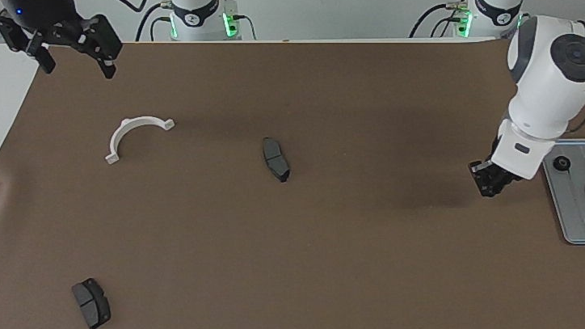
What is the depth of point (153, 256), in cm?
90.3
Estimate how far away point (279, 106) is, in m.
1.121
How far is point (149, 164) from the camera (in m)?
1.020
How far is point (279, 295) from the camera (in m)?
0.869
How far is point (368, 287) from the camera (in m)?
0.880
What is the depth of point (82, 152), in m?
1.039
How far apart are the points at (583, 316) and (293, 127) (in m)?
0.664
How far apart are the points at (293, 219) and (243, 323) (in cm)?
20.8
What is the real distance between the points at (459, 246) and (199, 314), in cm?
48.1
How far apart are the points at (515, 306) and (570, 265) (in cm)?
13.8
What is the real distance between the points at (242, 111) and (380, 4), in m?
1.027
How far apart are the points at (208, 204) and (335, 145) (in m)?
0.284
